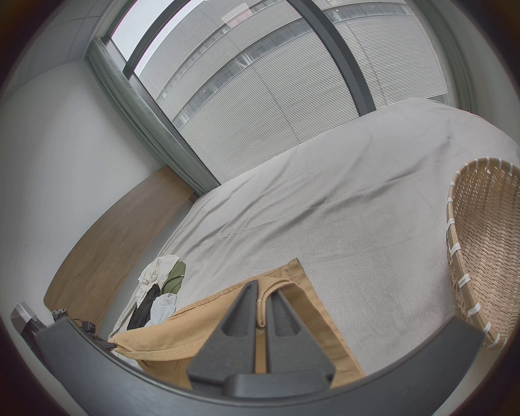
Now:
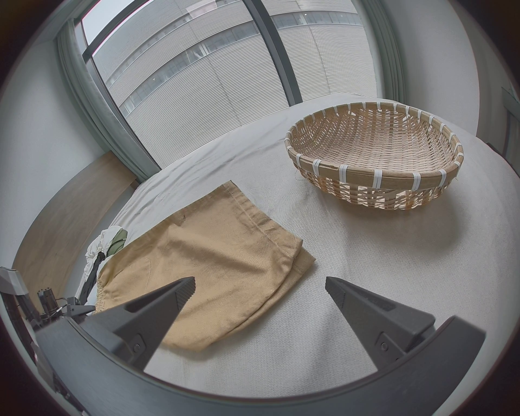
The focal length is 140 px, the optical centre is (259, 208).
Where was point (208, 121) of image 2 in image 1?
[269, 134]
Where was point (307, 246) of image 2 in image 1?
out of view
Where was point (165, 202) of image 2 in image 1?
[232, 246]
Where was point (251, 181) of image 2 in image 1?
[367, 262]
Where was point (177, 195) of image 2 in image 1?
[248, 243]
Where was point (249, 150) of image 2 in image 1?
[343, 189]
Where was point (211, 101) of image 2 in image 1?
[271, 112]
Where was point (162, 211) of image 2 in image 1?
[229, 262]
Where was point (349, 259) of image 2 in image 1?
out of view
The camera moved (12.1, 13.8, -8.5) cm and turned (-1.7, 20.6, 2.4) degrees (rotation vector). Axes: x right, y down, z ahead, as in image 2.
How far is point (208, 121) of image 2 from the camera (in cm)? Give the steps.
Same point in image 1: (269, 134)
Lens distortion: too large to triangulate
Depth by eye ≈ 101.6 cm
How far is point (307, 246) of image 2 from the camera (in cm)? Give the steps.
Same point in image 1: out of view, so can't triangulate
Depth by eye ≈ 16.2 cm
